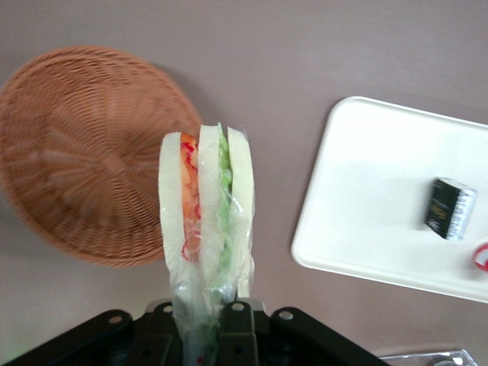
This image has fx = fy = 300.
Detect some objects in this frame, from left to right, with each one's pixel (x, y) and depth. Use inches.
brown wicker basket: [82, 129]; 16.3 in
white tray: [377, 162]; 16.8 in
small black box: [451, 203]; 15.3 in

